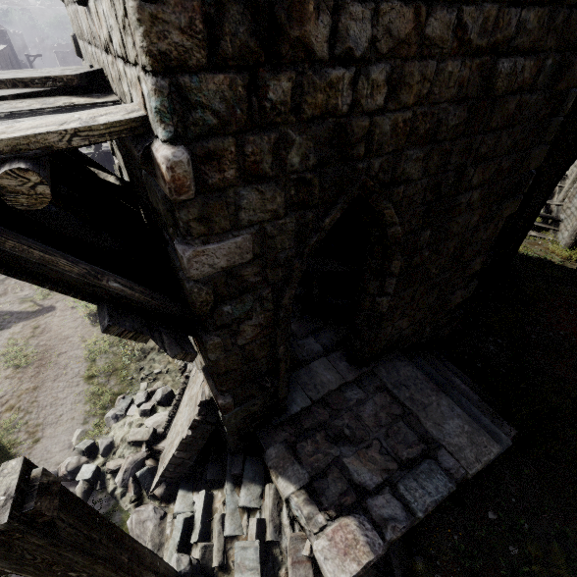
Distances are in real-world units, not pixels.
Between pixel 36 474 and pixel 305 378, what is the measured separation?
16.4 ft

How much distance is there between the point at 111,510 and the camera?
5.47 metres

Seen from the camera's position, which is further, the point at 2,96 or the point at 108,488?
the point at 108,488

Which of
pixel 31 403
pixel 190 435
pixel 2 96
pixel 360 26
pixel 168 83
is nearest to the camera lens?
pixel 168 83

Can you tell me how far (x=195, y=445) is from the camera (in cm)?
526

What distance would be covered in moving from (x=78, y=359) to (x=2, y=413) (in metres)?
1.75

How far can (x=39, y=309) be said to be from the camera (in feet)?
31.8

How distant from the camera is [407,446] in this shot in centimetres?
539

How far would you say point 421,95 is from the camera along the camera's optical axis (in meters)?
3.18

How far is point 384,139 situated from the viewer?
3.25 m

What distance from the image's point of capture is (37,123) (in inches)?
90.3

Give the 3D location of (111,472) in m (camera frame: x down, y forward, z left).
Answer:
(3.36, 5.75, 3.25)

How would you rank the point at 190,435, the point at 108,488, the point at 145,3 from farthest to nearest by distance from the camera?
the point at 108,488 → the point at 190,435 → the point at 145,3

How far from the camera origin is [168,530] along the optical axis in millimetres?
5174

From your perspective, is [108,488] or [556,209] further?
[556,209]

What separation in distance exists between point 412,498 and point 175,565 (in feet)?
11.0

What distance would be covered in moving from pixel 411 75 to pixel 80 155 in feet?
20.2

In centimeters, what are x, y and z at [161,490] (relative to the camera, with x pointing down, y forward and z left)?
(349, 548, 221)

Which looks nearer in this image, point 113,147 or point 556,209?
point 113,147

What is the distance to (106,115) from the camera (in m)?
2.38

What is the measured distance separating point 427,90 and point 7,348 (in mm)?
11034

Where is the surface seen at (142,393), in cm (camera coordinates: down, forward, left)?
(235, 701, 327)

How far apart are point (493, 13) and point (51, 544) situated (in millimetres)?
5362
